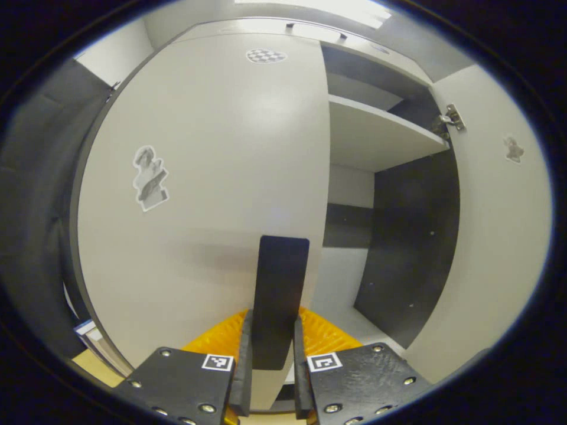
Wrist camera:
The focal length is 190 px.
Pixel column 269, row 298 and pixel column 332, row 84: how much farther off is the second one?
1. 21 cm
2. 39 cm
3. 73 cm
1.
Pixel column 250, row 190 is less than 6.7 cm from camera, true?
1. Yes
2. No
2.
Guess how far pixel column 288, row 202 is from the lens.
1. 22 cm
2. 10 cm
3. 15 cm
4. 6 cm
3.
